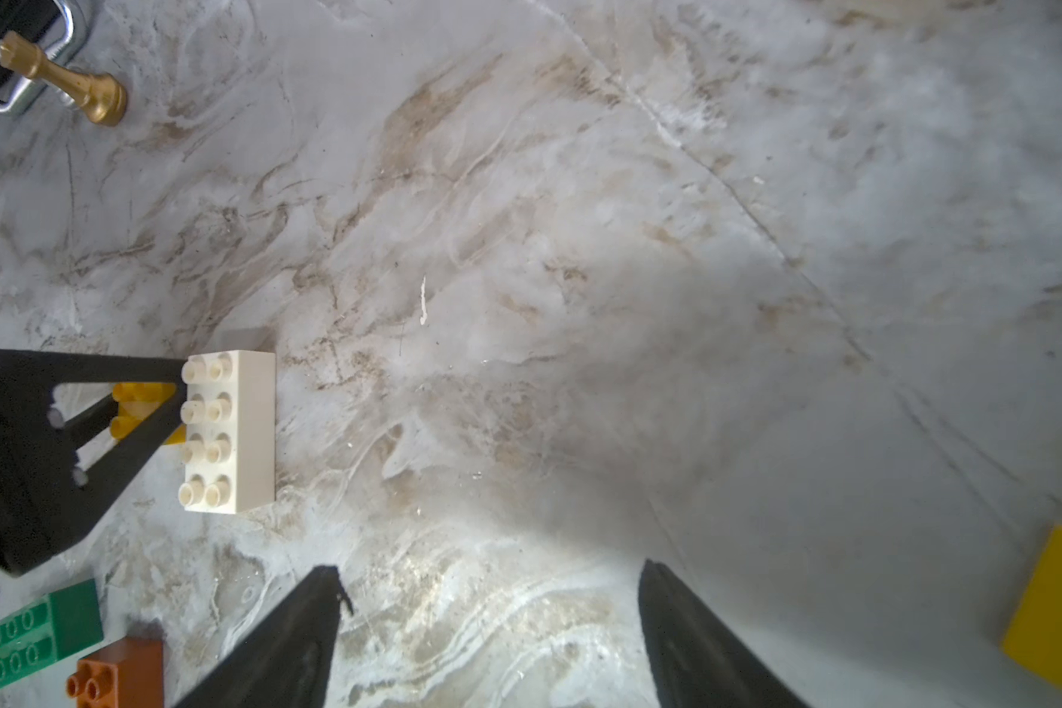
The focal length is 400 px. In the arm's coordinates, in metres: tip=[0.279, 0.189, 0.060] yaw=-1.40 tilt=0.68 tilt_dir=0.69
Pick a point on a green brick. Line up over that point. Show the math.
Green brick: pixel (45, 631)
Spot straight below the gripper: (545, 531)
Gap right in the picture ≈ -0.259 m
Gap up in the picture ≈ -0.070 m
Picture right, in the arm's axes = (cos(yaw), sin(yaw)) = (cos(-1.40), sin(-1.40)) = (0.170, -0.985)
Picture up, in the arm's axes = (-sin(yaw), cos(yaw)) = (0.985, 0.170)
Move = gap right × picture right + gap up × picture up = -0.259 × (0.170, -0.985) + (-0.070) × (0.985, 0.170) = (-0.113, 0.243) m
Goal = tip + move = (0.279, 0.189) + (-0.113, 0.243) = (0.166, 0.432) m
Distance to move = √((-0.113)² + 0.243²) = 0.268 m
Lined up before the move (within 0.02 m)? 0.268 ≥ 0.02, so no
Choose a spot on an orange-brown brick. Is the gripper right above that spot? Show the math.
Orange-brown brick: pixel (119, 680)
Spot straight below the gripper: (545, 531)
Gap right in the picture ≈ -0.196 m
Gap up in the picture ≈ -0.079 m
Picture right, in the arm's axes = (cos(yaw), sin(yaw)) = (cos(-1.40), sin(-1.40)) = (0.170, -0.985)
Picture up, in the arm's axes = (-sin(yaw), cos(yaw)) = (0.985, 0.170)
Move = gap right × picture right + gap up × picture up = -0.196 × (0.170, -0.985) + (-0.079) × (0.985, 0.170) = (-0.111, 0.180) m
Goal = tip + move = (0.279, 0.189) + (-0.111, 0.180) = (0.168, 0.369) m
Distance to move = √((-0.111)² + 0.180²) = 0.211 m
Lined up (within 0.02 m)? 0.211 ≥ 0.02, so no
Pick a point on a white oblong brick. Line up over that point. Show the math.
White oblong brick: pixel (231, 431)
Spot straight below the gripper: (545, 531)
Gap right in the picture ≈ -0.128 m
Gap up in the picture ≈ 0.029 m
Picture right, in the arm's axes = (cos(yaw), sin(yaw)) = (cos(-1.40), sin(-1.40)) = (0.170, -0.985)
Picture up, in the arm's axes = (-sin(yaw), cos(yaw)) = (0.985, 0.170)
Move = gap right × picture right + gap up × picture up = -0.128 × (0.170, -0.985) + 0.029 × (0.985, 0.170) = (0.007, 0.131) m
Goal = tip + move = (0.279, 0.189) + (0.007, 0.131) = (0.286, 0.320) m
Distance to move = √(0.007² + 0.131²) = 0.131 m
Lined up before the move (within 0.02 m)? 0.131 ≥ 0.02, so no
